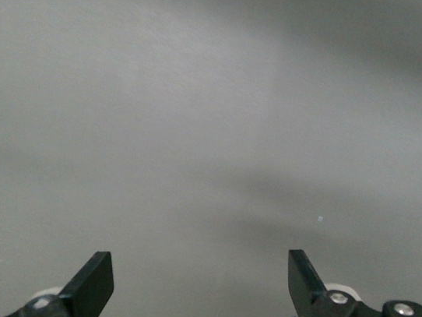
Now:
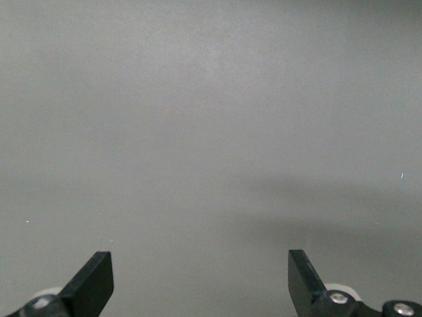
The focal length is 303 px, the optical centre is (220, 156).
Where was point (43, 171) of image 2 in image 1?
out of view
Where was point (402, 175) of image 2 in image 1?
[318, 217]
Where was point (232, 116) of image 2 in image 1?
[147, 134]
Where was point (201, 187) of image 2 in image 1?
[107, 208]
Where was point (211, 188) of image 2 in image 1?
[118, 211]
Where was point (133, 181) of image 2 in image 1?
[30, 193]
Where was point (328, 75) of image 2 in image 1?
[254, 103]
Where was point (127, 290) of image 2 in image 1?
hidden
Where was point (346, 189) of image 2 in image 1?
[262, 226]
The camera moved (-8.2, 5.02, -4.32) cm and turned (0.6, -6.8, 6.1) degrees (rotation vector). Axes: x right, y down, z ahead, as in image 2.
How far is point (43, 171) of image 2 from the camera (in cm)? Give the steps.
In image 1: out of view, so can't triangulate
Estimated depth: about 60.0 cm
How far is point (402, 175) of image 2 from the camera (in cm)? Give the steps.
In image 1: (318, 217)
Lens distortion: small
Without the rotation = (318, 217) rotated by (-0.6, 6.8, -6.1) degrees = (366, 210)
Disparity in x = 366 - 402 = -36 px
Pixels from centre = 366 - 220 = 146 px
Depth = (focal length * move right - pixels from centre * move ahead) / disparity = (303 * (-8.2) - 146 * (-4.32)) / (-36) = (-2484.6 - (-630.72)) / (-36) = -1853.88 / (-36) = 51.5 cm
